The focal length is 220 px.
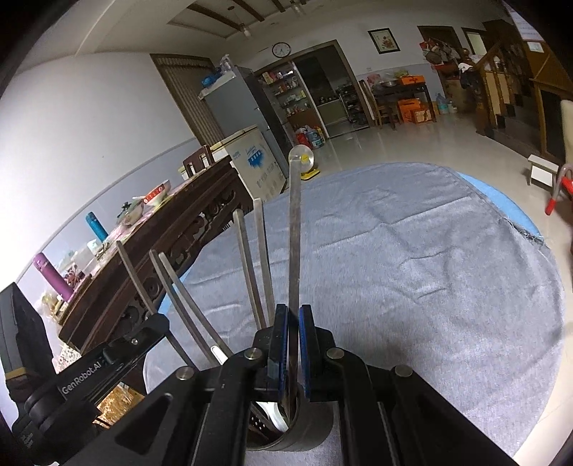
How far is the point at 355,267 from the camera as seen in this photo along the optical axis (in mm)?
352

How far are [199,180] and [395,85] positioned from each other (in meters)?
3.769

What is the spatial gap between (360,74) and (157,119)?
3694mm

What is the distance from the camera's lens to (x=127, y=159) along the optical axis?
1355 mm

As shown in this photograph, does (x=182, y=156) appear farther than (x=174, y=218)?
Yes

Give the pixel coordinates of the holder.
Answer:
[304,430]

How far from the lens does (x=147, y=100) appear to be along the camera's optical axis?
1.521 metres

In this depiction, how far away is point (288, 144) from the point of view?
3.157 m

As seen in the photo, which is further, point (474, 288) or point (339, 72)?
point (339, 72)

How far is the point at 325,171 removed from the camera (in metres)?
2.645

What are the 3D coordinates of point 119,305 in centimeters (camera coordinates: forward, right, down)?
(41.4, -42.4, 13.0)

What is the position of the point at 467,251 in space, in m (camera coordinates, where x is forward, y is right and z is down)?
(0.260, 0.274, -0.002)

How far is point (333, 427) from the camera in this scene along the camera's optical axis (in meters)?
0.179

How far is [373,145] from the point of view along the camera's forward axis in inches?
108.25

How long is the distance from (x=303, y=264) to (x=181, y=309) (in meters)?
0.300

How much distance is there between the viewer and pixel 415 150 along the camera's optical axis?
2.093 metres

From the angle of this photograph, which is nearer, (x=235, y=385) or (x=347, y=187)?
(x=235, y=385)

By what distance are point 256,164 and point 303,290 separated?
6.697 feet

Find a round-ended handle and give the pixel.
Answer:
[295, 229]
